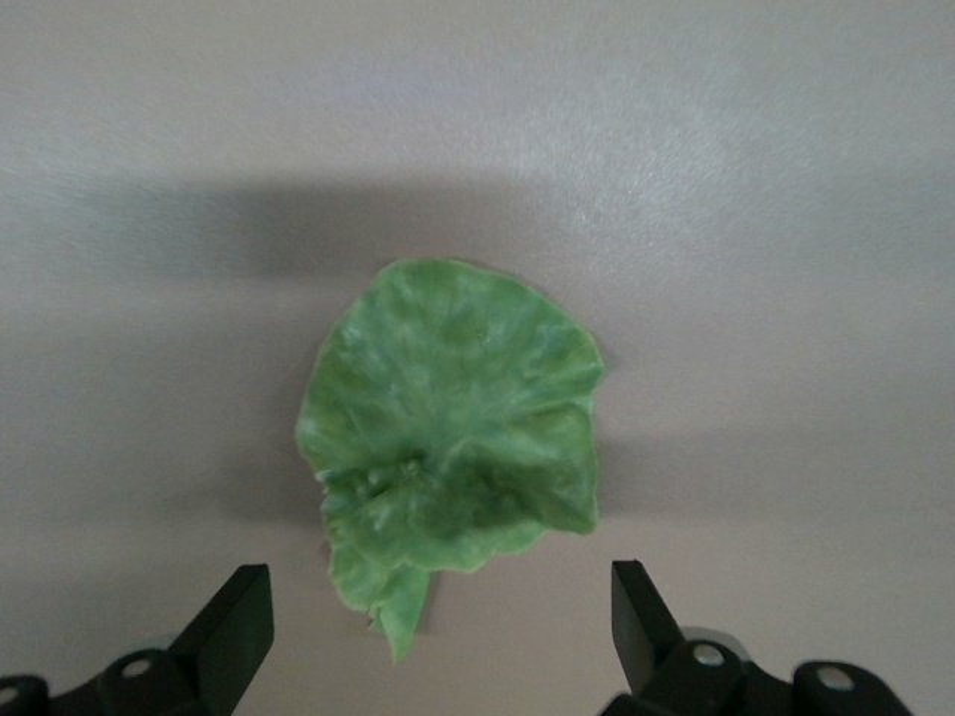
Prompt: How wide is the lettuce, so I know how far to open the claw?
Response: 11.7 cm

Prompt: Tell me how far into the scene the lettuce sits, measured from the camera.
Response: 20.8 cm

